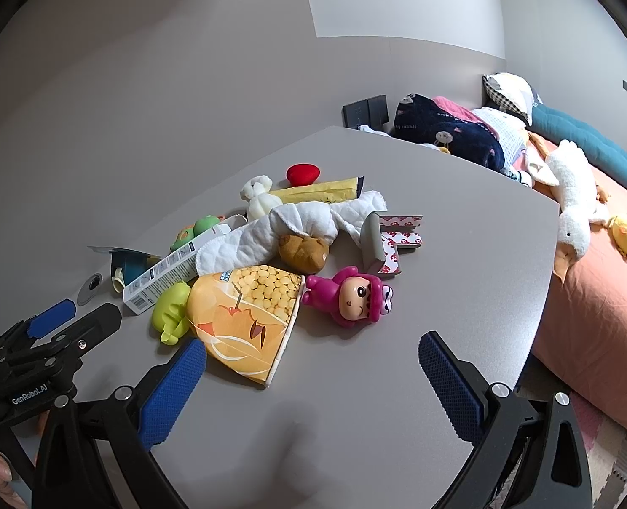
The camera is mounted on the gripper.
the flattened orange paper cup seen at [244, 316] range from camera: 19.2 cm
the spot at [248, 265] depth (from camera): 24.4 cm
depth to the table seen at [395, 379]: 16.3 cm
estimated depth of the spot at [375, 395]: 15.8 cm
